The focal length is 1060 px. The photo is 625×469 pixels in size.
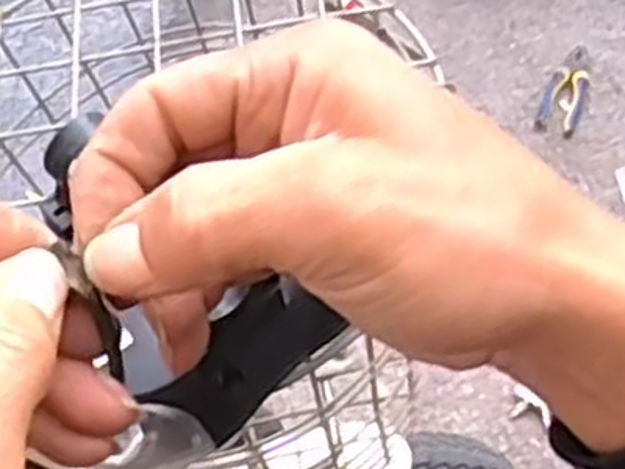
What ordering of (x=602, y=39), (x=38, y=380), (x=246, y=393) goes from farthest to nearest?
(x=602, y=39), (x=246, y=393), (x=38, y=380)

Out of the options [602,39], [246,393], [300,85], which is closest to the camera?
[300,85]

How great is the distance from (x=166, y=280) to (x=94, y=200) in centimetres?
3.1

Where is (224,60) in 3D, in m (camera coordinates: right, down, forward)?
(-0.022, -0.043, 0.260)

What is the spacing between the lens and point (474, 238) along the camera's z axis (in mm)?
233

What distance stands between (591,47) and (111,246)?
1.463m

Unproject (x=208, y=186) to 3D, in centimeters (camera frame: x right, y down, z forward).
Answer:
(-2.3, -1.1, 23.4)

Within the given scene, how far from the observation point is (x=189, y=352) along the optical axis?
0.285m

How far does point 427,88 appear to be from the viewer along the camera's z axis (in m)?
0.254

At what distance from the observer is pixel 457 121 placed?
25.1 centimetres

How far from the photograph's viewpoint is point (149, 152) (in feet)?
0.863

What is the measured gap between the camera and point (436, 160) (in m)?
0.240

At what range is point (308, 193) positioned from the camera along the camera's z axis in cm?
22.7

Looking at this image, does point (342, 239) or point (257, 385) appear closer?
point (342, 239)

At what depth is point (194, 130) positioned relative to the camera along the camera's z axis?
0.264 metres

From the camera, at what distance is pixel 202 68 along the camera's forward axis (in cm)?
26.0

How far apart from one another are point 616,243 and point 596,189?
48.44 inches

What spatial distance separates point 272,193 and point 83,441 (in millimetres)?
85

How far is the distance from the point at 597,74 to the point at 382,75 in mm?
1388

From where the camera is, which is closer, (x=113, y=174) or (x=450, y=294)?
(x=450, y=294)

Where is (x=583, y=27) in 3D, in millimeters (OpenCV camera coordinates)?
(423, -323, 1633)
